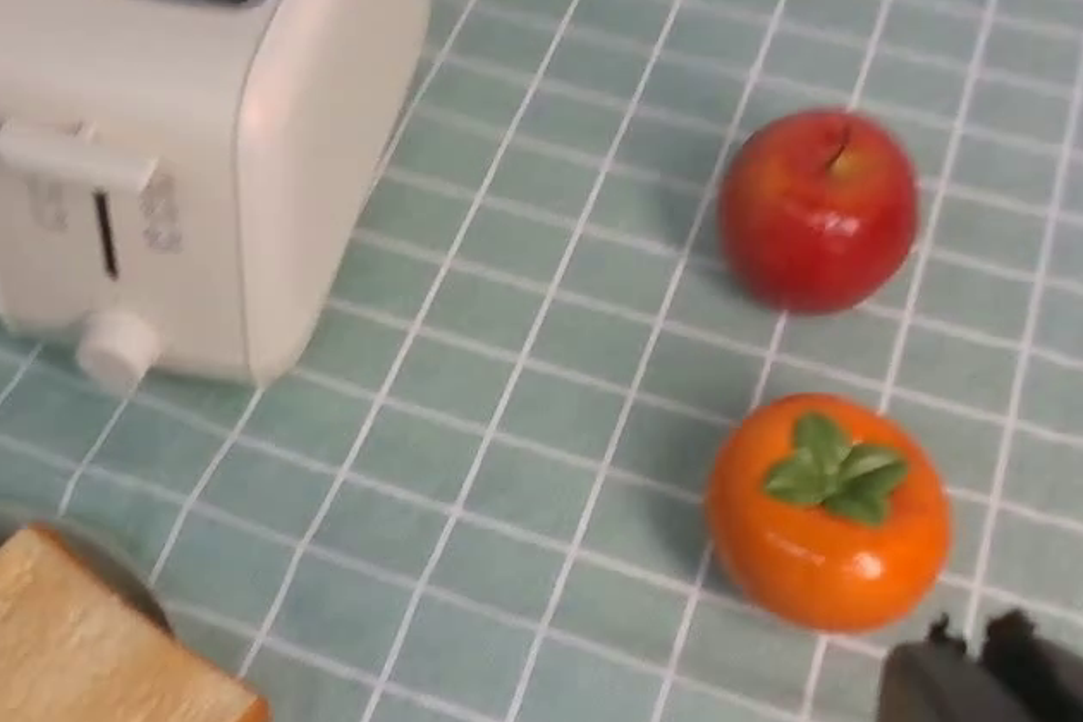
narrower than 1.5 inches, the persimmon? no
